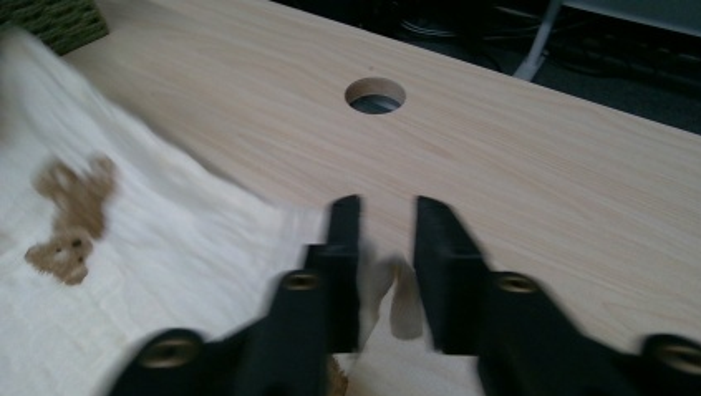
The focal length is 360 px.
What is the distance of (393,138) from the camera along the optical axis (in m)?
0.261

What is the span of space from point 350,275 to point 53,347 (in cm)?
18.8

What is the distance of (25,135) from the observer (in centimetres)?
27.5

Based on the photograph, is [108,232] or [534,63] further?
[534,63]

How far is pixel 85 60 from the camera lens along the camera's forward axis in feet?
1.111

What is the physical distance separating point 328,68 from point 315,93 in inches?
1.47

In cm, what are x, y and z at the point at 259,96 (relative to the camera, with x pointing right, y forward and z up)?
(-7.5, 29.5, 8.3)

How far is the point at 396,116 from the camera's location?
275 mm

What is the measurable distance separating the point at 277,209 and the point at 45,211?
150mm

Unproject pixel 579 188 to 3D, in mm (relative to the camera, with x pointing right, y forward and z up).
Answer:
(145, 227, 6)

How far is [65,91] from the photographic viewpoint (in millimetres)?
294

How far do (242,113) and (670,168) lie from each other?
0.302 m

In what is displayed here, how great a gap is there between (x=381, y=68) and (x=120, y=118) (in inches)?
8.61

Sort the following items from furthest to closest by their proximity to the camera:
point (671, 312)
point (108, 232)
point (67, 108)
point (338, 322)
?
point (67, 108) → point (108, 232) → point (671, 312) → point (338, 322)

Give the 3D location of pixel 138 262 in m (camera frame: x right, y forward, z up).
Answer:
(-0.121, 0.205, -0.037)

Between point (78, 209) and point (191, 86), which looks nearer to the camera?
point (78, 209)

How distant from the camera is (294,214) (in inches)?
8.73

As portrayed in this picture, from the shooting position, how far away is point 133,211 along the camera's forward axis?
0.227 meters

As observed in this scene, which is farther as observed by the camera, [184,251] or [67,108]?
[67,108]

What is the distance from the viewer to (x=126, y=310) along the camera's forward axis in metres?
0.187

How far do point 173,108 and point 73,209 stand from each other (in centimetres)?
10.5

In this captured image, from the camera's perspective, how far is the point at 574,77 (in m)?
1.395

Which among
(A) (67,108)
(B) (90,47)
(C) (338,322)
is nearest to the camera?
(C) (338,322)
